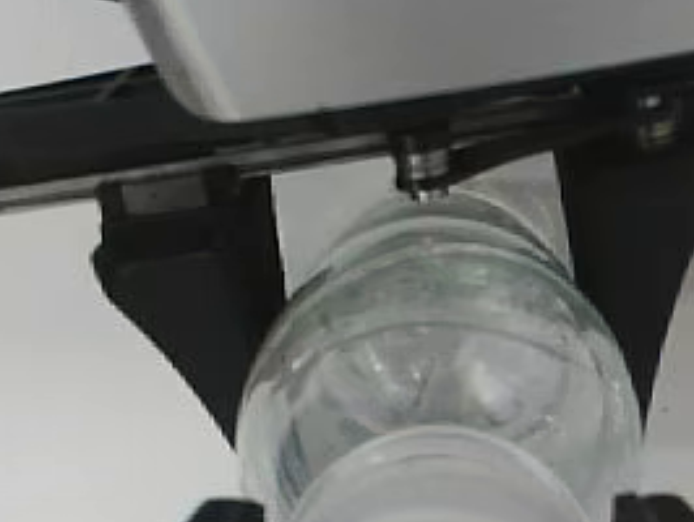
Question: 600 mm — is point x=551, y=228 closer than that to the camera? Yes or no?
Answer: yes

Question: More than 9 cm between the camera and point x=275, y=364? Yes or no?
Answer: yes

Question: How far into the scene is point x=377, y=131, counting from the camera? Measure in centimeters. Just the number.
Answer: 18.7

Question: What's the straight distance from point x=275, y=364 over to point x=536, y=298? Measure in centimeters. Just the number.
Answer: 3.6

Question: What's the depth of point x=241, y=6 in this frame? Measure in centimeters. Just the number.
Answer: 12.7

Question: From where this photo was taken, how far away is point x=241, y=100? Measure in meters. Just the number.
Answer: 0.133

